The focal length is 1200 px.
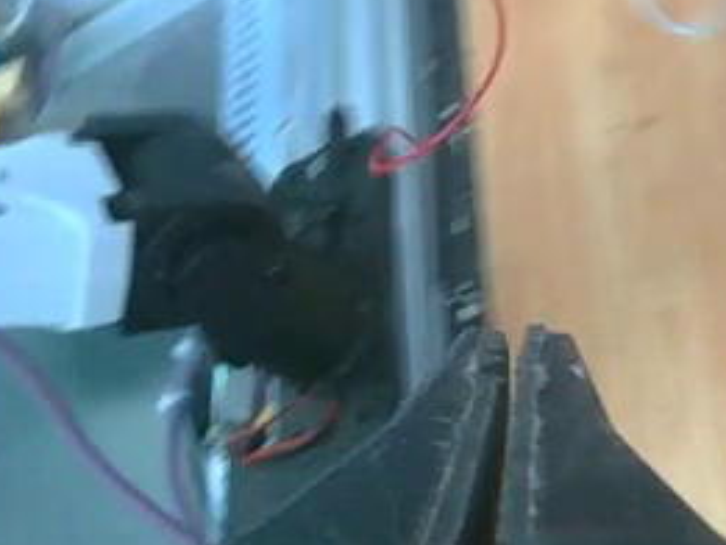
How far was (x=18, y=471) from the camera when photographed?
2.338ft

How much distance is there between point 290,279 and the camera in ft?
1.662

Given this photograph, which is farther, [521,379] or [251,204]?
[251,204]

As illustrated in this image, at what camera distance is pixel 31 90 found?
0.844 meters

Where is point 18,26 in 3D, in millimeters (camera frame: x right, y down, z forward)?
(-224, -165, 830)

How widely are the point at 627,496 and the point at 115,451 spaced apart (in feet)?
1.956

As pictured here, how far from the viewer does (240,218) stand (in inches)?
18.95

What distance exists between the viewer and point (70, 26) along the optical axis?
845 millimetres

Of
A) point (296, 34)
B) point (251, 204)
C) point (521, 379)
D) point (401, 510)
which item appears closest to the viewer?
point (401, 510)

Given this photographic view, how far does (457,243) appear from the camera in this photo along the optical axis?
56.5 centimetres

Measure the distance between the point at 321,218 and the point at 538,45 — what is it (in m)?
0.137

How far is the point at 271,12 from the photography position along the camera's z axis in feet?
2.318

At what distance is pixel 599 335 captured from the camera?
0.489 m

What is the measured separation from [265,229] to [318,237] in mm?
111

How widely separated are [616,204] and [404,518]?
1.419 ft

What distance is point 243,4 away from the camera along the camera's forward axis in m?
0.728

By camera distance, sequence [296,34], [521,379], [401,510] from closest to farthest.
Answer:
[401,510] < [521,379] < [296,34]

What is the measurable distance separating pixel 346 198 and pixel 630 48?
0.522 ft

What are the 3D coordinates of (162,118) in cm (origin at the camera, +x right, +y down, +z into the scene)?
(-7.9, -6.4, 50.5)

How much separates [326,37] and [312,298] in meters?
0.201

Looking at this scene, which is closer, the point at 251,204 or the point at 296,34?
the point at 251,204

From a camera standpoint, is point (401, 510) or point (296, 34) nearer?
point (401, 510)

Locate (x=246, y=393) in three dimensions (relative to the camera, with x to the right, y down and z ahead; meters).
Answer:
(-0.054, 0.059, 0.608)
